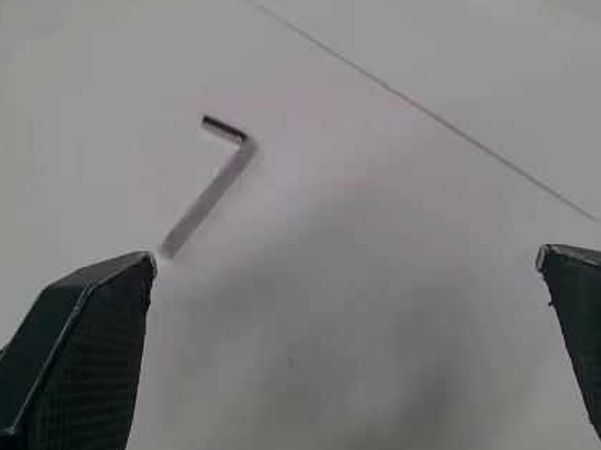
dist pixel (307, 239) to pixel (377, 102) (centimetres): 10.1
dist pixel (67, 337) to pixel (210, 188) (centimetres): 16.4
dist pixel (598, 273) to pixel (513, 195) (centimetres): 17.5
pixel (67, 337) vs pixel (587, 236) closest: pixel (67, 337)
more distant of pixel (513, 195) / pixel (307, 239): pixel (513, 195)
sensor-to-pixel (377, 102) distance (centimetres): 28.3
